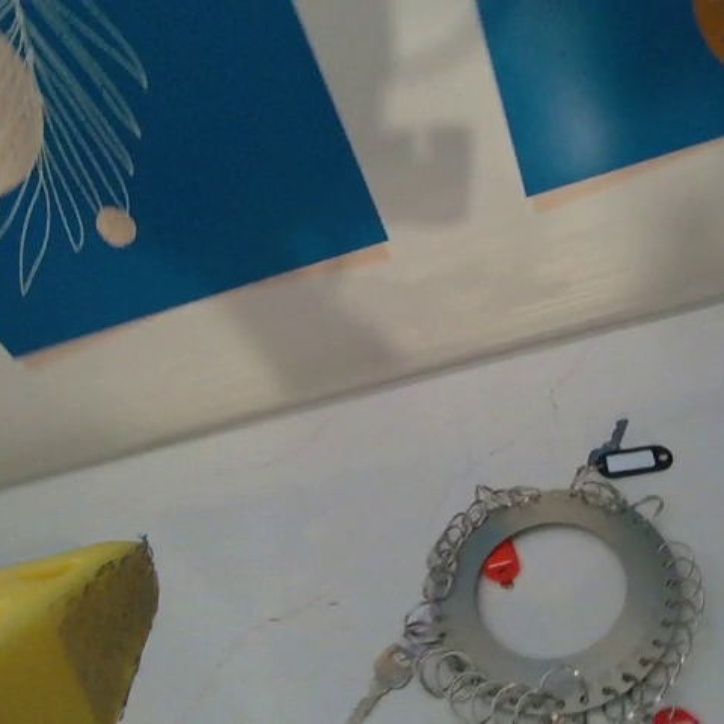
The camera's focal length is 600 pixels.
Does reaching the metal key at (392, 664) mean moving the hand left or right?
Left, that's it.
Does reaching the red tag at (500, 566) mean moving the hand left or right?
Right, that's it.
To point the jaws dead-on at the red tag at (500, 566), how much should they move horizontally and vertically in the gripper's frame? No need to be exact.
It's 3 centimetres right and 20 centimetres down in the gripper's frame.
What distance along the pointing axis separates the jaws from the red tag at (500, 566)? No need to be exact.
Looks like 19 centimetres.
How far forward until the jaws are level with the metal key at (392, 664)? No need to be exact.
Around 15 centimetres to go.
